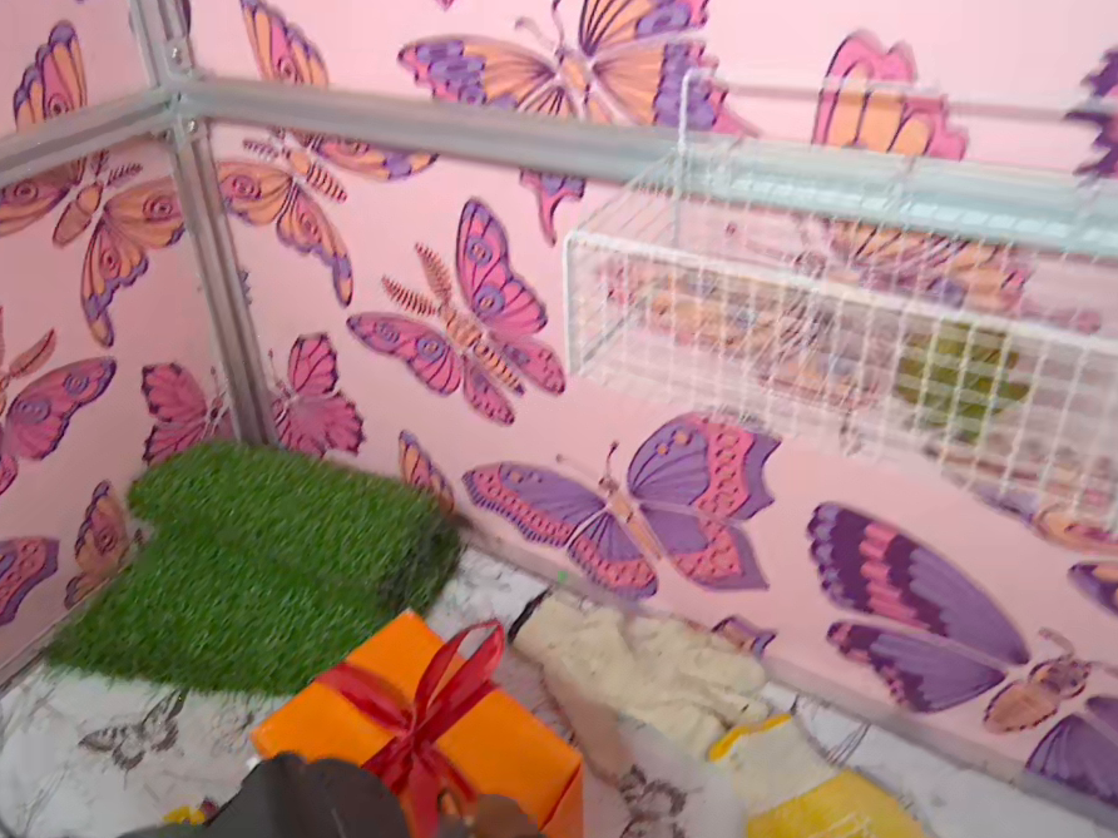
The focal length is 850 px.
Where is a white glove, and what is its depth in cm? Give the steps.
Position in the image: (661, 672)
Opposite edges: (566, 713), (700, 629)
Apparent size = sqrt((700 - 566)**2 + (713 - 629)**2) = 158 px
Physical size ~ 13.6 cm
Depth = focal length * physical size / apparent size = 850 * 13.6 / 158 = 73.2 cm
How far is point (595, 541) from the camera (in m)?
0.791
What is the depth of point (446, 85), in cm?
66.5
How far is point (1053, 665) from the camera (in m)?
0.592
